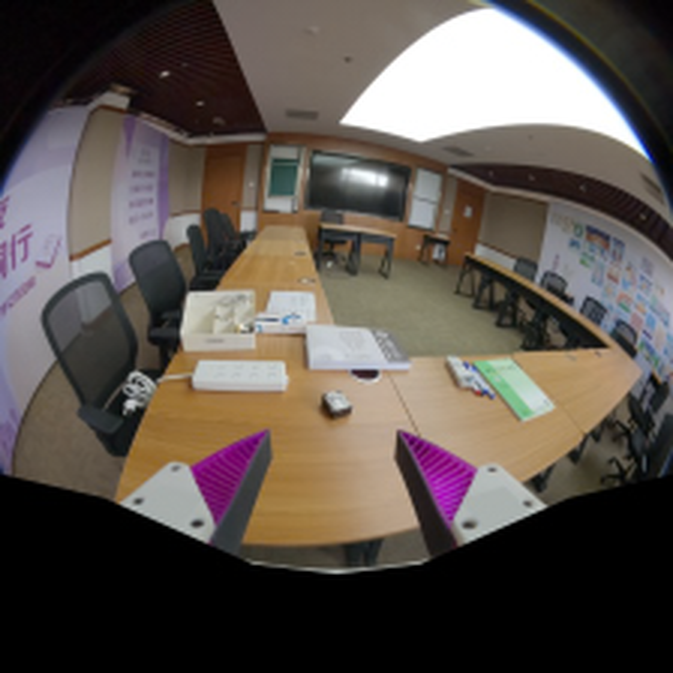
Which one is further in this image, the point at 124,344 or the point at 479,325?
the point at 479,325

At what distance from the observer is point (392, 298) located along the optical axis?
11.608ft

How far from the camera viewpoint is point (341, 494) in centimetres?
37.5

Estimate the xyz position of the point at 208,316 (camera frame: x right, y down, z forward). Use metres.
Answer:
(-0.384, -0.056, 0.724)

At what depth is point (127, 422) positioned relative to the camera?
1.787ft

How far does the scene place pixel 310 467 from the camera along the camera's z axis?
41.8 centimetres

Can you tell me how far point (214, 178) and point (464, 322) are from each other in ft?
18.09

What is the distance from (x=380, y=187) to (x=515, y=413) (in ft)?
19.27

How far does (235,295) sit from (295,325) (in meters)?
0.21

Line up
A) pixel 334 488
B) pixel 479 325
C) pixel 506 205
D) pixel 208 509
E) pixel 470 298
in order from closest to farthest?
pixel 208 509 → pixel 334 488 → pixel 479 325 → pixel 470 298 → pixel 506 205

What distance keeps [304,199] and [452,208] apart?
3.79 meters

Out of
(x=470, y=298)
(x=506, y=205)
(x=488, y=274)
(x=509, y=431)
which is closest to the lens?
(x=509, y=431)

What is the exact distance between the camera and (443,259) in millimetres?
6365

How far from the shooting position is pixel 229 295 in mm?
752

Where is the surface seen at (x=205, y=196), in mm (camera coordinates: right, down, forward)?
(-2856, -3022, 4612)

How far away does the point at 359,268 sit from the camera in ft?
15.39

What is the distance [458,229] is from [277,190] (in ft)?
15.47

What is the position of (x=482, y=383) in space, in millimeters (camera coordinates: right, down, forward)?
(428, 140, 682)

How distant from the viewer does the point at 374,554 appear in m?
0.75

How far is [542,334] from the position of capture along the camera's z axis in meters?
2.76

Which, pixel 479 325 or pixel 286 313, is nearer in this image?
pixel 286 313

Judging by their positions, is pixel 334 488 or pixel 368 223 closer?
pixel 334 488

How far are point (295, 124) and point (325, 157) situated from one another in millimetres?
1154
